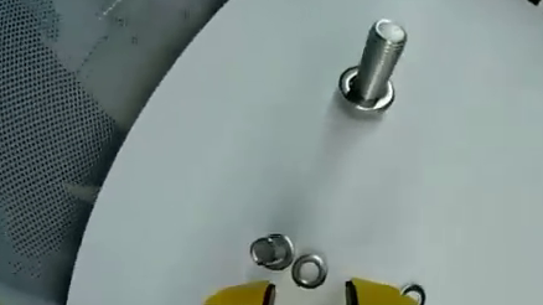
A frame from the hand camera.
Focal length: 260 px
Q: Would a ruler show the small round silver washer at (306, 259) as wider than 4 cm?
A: No
